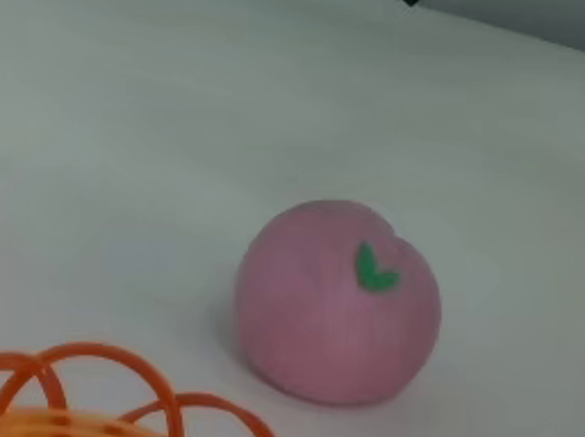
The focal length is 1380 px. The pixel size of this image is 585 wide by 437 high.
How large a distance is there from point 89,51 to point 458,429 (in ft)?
1.031

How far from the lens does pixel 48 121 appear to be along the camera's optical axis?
0.570 meters

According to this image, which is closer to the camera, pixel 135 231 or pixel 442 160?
pixel 135 231

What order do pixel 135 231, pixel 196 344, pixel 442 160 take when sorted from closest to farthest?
pixel 196 344 < pixel 135 231 < pixel 442 160

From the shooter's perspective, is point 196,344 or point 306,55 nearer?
point 196,344

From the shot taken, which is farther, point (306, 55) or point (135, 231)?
point (306, 55)

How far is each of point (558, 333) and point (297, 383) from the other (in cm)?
11.7

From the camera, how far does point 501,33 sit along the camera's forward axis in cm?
81.1

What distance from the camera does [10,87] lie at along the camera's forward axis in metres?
0.596

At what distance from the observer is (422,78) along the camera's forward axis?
70.9 cm

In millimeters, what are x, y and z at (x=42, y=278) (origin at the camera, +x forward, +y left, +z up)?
(451, 81, -20)

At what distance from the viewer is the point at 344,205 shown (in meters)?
0.426

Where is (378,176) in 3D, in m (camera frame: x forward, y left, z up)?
(0.579, -0.036, 0.018)

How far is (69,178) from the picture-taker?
1.716 ft

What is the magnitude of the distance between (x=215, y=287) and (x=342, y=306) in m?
0.079

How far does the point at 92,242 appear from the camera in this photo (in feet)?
1.576

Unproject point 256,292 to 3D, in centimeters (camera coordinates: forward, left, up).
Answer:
(41.2, 1.1, -2.2)

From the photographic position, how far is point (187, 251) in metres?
0.486

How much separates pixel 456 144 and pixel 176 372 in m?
0.251

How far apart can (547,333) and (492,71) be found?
0.282 metres

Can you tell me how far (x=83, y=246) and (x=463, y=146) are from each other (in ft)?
0.718

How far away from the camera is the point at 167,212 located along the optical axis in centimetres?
51.1

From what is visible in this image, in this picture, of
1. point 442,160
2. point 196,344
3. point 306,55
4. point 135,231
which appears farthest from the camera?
point 306,55
